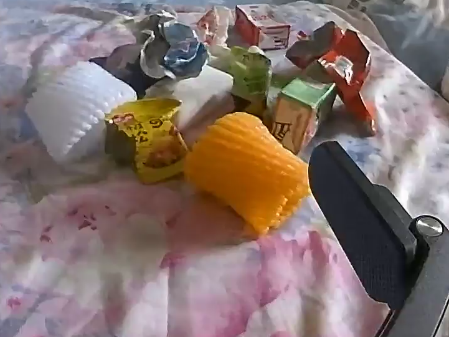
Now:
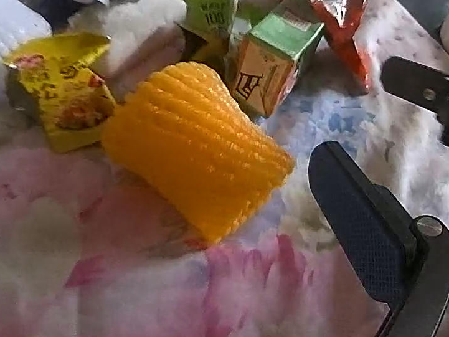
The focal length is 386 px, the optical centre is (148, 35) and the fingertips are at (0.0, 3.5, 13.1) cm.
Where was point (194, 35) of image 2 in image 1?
[240, 98]
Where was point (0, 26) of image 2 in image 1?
[103, 92]
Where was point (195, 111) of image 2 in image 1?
[248, 141]
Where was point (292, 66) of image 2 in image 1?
[312, 114]
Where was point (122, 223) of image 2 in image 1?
[198, 227]
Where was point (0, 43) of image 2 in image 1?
[104, 104]
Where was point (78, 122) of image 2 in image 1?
[159, 162]
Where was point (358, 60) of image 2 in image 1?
[364, 109]
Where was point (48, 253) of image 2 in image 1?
[143, 249]
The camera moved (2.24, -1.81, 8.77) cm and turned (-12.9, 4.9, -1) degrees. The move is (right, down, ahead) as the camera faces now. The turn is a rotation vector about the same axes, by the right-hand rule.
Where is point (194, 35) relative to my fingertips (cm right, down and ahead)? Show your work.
Same point in image 1: (240, 98)
Lens distortion: too large to triangulate
Depth by eye ≈ 24.6 cm
Right of the camera = (x − centre x) × depth / focal length = (194 − 148) × 24.6 / 386 = 2.9 cm
Down from the camera = (y − centre y) × depth / focal length = (35 − 35) × 24.6 / 386 = 0.0 cm
Offset = (right, down, depth) − fingertips = (2.9, 0.0, 24.6) − (0.0, 3.5, 13.1) = (2.9, -3.5, 11.5) cm
Is that point where the fingertips would close? no
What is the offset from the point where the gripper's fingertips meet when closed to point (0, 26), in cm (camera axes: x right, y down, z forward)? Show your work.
Same point in image 1: (103, 92)
Lens distortion: too large to triangulate
Depth by eye ≈ 20.4 cm
Right of the camera ≈ -8.2 cm
Down from the camera ≈ -0.5 cm
Offset = (right, down, depth) − fingertips = (-8.2, -0.5, 20.4) − (0.0, 3.5, 13.1) = (-8.2, -4.0, 7.3) cm
Is that point where the fingertips would close? no
